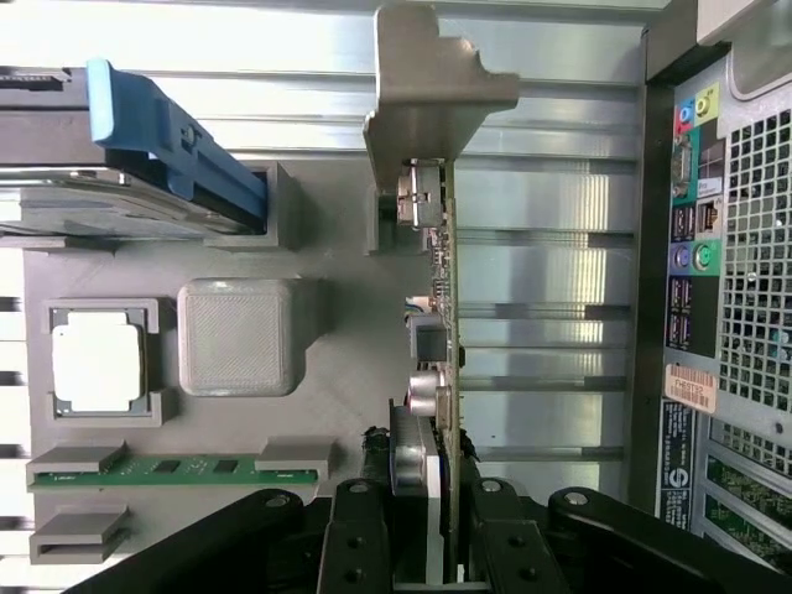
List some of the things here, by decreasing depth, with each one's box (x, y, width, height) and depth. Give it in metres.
- gray plastic holder: [255, 436, 80, 47], 0.246 m
- green memory module: [31, 454, 287, 35], 0.243 m
- gray plastic holder: [26, 441, 101, 45], 0.239 m
- gray plastic holder: [28, 505, 101, 59], 0.235 m
- gray plastic box: [178, 278, 144, 119], 0.116 m

